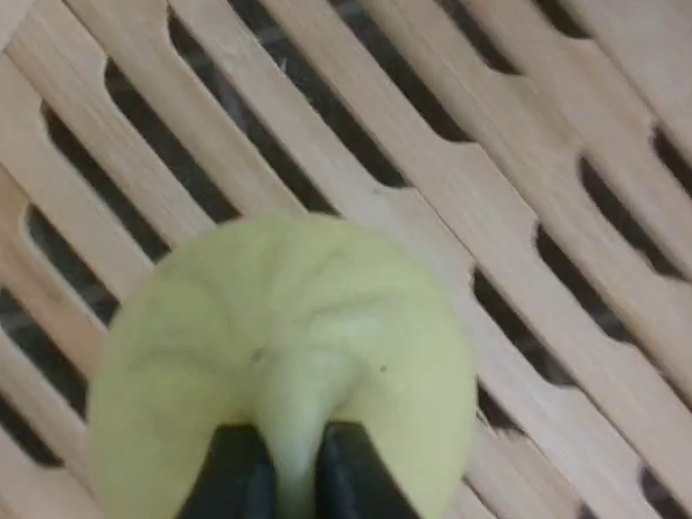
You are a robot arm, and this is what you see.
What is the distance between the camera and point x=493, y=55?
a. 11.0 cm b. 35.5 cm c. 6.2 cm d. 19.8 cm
d. 19.8 cm
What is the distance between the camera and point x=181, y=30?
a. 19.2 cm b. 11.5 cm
a. 19.2 cm
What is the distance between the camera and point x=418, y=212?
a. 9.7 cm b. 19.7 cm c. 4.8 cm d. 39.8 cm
b. 19.7 cm
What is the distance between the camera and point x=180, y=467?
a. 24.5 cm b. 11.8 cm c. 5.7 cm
b. 11.8 cm
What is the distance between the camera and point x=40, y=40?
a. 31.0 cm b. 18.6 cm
b. 18.6 cm
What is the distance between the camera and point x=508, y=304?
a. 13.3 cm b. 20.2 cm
b. 20.2 cm
